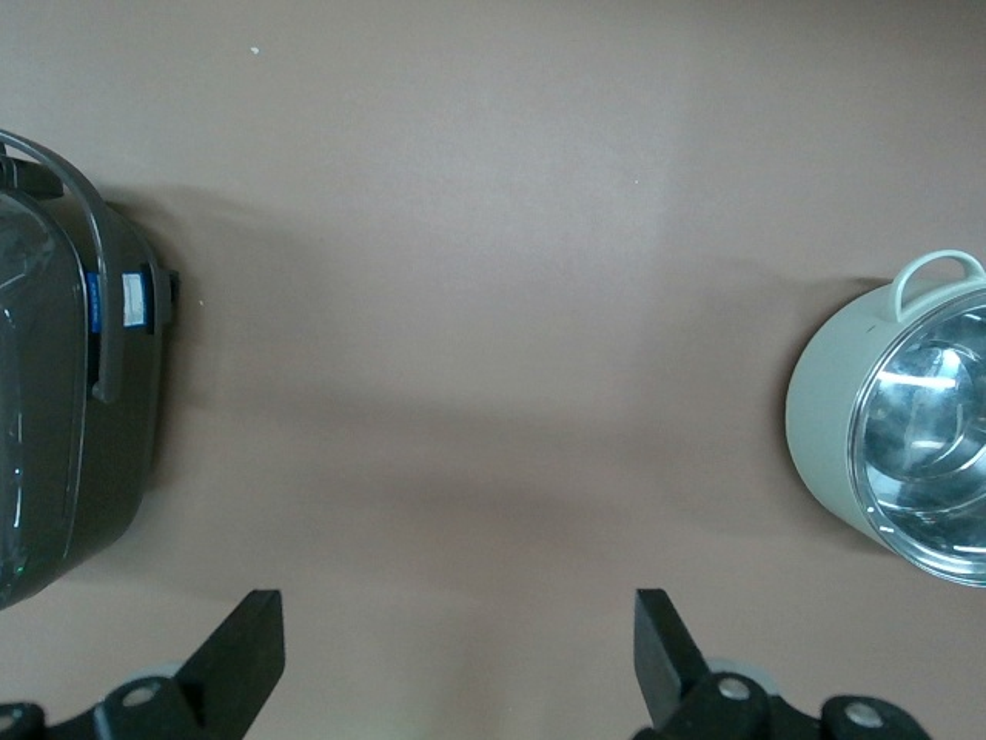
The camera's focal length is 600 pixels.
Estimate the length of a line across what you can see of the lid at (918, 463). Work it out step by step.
Physical span ≈ 19.5 cm
Edge pixels: (918, 318), (918, 565)
Apparent span = 565 - 318 = 247 px
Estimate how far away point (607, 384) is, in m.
0.588
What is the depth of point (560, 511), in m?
0.608
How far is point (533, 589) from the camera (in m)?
0.622
